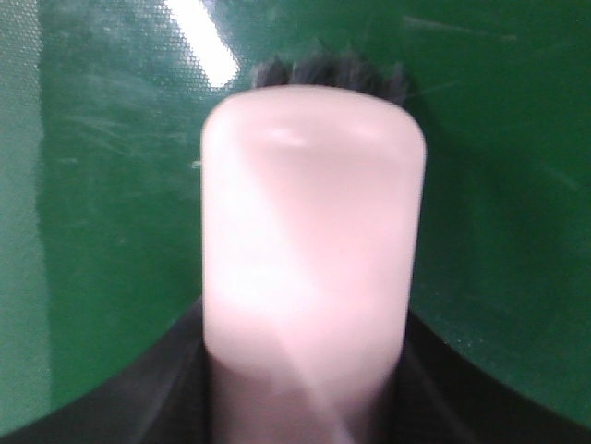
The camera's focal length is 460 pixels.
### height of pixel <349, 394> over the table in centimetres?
5.2

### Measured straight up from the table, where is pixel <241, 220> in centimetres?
4.7

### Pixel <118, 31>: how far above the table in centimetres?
0.0

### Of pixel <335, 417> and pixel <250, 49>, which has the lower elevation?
pixel <250, 49>

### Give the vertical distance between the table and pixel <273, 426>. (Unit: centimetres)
5.5

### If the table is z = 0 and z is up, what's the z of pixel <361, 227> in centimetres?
4.6

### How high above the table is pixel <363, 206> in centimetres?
4.6

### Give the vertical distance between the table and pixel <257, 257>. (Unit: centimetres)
4.9

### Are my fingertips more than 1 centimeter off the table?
yep

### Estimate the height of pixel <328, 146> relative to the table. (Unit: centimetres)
4.5

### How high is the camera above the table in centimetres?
12.5

